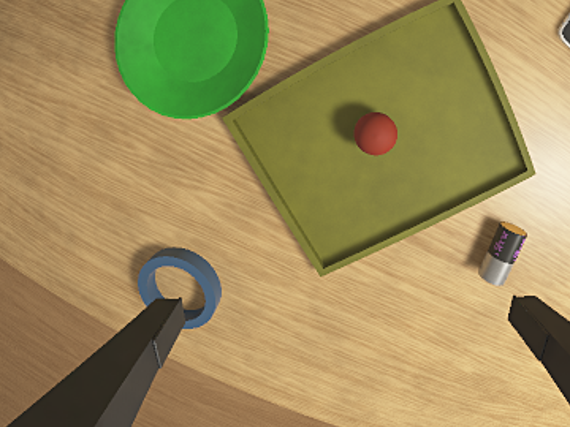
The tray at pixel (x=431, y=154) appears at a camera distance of 36.7 centimeters.
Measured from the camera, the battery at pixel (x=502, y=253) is 36.1 centimeters away.
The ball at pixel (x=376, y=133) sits 33.1 centimeters from the camera.
